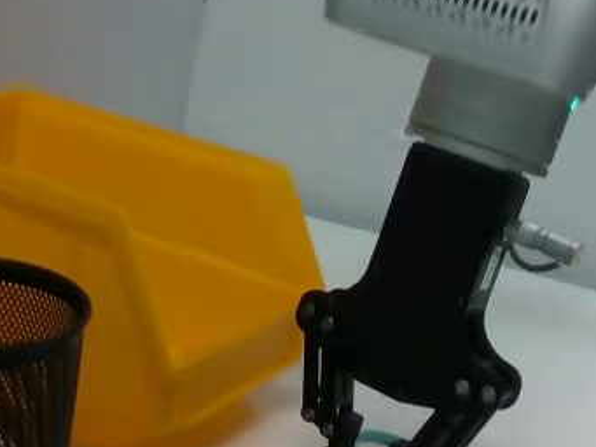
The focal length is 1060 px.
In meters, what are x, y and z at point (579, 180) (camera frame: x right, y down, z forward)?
(0.229, -0.035, 0.869)

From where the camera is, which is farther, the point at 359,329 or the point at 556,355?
the point at 556,355

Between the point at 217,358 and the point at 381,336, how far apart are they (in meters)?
0.097

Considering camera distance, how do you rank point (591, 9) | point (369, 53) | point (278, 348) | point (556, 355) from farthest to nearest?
point (369, 53)
point (556, 355)
point (278, 348)
point (591, 9)

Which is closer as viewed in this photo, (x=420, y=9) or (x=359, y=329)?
(x=420, y=9)

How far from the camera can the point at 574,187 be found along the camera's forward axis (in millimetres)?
871

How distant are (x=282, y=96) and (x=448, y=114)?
1.821 ft

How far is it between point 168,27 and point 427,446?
548 millimetres

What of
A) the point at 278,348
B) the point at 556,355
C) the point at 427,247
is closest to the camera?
the point at 427,247

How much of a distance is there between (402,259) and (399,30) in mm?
87

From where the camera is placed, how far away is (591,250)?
2.884ft

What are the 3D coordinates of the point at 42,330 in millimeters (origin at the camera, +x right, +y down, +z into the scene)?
(-96, 40, 402)

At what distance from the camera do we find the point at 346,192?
3.038 ft

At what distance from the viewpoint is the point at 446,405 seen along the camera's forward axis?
0.398 m

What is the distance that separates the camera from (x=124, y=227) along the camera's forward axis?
1.432ft

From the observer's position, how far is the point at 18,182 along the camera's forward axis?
45.9cm

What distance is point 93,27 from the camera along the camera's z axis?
75.7 cm

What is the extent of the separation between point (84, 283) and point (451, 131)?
176mm

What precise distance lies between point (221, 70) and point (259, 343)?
0.471 meters

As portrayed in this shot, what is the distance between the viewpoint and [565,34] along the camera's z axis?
33.4 centimetres

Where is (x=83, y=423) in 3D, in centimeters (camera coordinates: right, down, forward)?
(-9.6, 8.9, 47.9)

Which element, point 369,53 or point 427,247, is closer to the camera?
point 427,247

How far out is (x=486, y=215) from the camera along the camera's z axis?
0.381m
